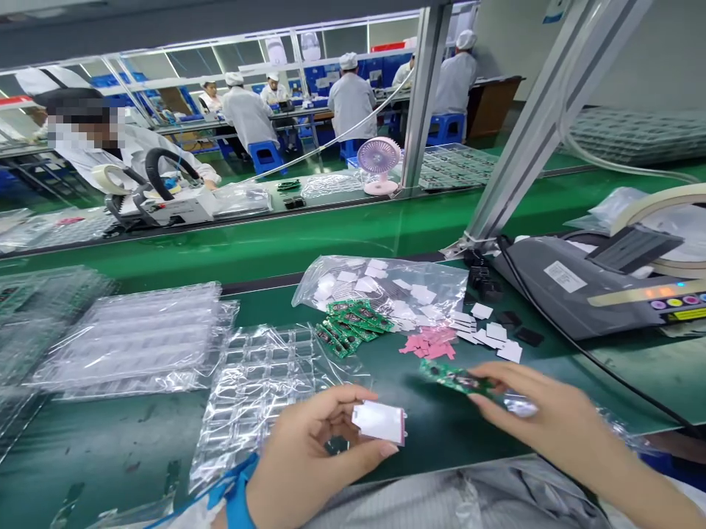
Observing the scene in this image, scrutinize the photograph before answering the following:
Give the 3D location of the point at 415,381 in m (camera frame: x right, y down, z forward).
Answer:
(0.084, 0.210, 0.320)

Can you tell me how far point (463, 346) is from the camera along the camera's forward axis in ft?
1.161

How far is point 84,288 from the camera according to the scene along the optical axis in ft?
1.364

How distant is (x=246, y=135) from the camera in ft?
8.917

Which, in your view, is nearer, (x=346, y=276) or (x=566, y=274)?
(x=566, y=274)

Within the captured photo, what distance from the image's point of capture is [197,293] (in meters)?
0.400

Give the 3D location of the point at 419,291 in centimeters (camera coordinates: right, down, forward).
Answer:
(12.0, 6.4, 43.1)

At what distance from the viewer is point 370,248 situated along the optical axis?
0.961 metres

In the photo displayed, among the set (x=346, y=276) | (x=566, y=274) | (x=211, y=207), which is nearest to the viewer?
(x=566, y=274)

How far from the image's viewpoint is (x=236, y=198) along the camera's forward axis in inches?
32.10

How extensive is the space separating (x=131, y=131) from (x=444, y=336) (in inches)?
59.03

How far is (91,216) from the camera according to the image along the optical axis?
2.779ft

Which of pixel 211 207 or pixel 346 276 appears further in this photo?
pixel 211 207

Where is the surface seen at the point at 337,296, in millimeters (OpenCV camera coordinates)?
(-27, 74, 410)

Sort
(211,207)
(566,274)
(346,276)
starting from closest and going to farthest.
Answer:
(566,274), (346,276), (211,207)

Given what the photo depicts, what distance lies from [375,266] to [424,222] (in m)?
0.465

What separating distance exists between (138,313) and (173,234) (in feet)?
1.445

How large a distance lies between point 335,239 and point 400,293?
1.740 ft

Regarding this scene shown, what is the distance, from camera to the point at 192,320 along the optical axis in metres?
0.355

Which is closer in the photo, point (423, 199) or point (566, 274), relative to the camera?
point (566, 274)

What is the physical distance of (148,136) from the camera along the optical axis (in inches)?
37.30

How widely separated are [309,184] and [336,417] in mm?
925

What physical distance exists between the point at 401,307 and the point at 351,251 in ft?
1.820
